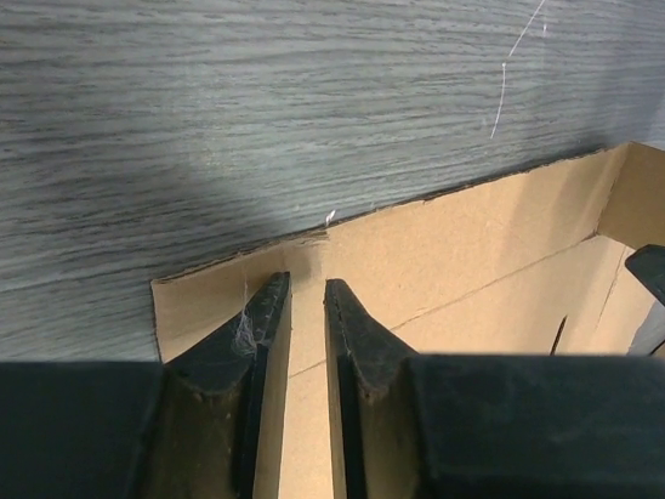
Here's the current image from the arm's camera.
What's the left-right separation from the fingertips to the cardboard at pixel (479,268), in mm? right: 82 millimetres
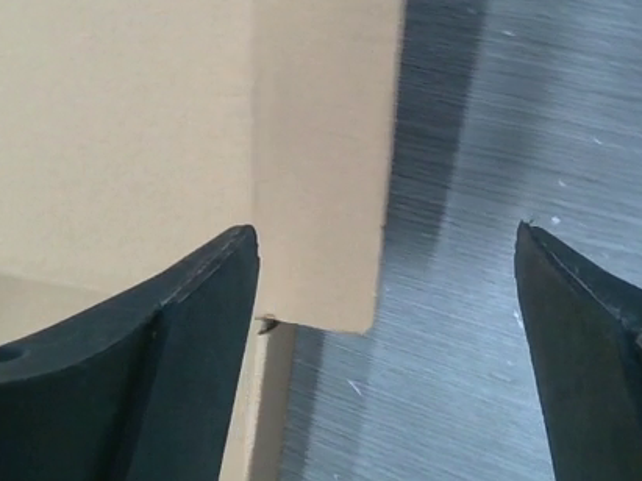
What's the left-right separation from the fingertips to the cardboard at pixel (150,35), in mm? left: 88 millimetres
